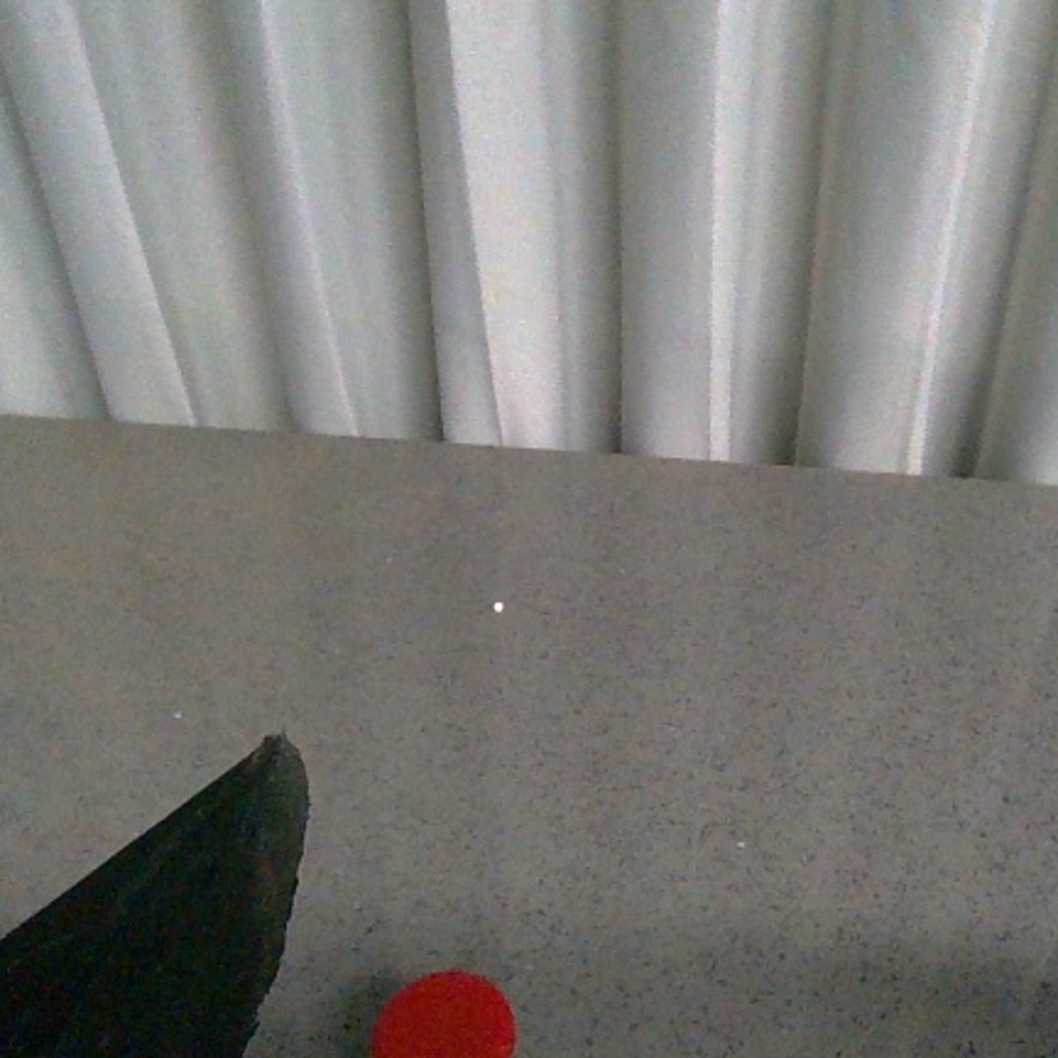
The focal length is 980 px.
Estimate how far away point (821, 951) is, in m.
0.359
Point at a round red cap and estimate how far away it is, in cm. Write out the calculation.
Position in the image: (442, 1051)
Edge pixels: (371, 1043), (515, 1043)
Size in pixels = 515 − 371 = 144 px
Real size ≈ 3.8 cm
Depth = focal length × real size ÷ size in pixels = 980 × 3.8 ÷ 144 = 25.9 cm
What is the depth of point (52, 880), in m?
0.388
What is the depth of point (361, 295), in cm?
70.5
